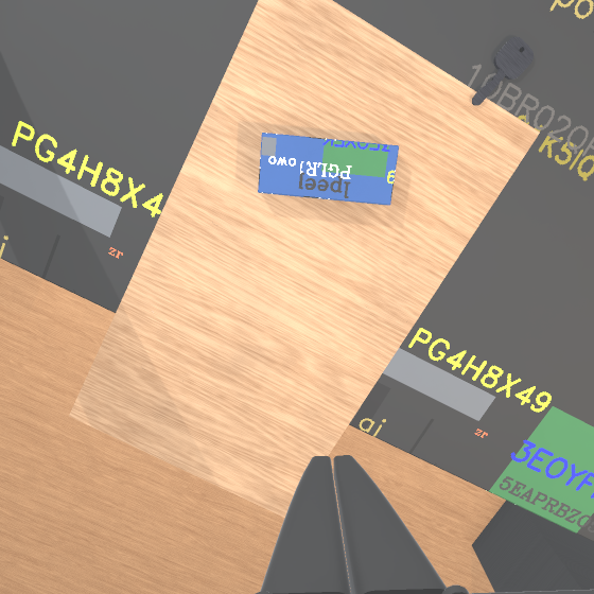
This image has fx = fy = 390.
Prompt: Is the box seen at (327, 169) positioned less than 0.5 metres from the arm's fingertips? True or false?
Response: true

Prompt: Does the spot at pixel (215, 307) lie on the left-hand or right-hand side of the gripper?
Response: Left, I think.

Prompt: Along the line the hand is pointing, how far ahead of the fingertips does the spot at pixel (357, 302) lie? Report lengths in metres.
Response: Looks like 0.245 metres.

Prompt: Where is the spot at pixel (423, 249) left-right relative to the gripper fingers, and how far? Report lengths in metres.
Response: 0.106 metres right or so.

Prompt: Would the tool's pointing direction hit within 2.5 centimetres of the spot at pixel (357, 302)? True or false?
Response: false

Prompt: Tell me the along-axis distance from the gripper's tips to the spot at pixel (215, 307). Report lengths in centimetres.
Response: About 24.8 centimetres, forward only.

